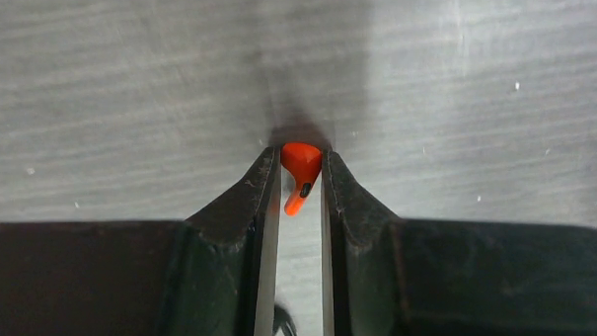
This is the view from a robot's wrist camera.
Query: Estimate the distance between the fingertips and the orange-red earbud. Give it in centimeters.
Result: 0.4 centimeters.
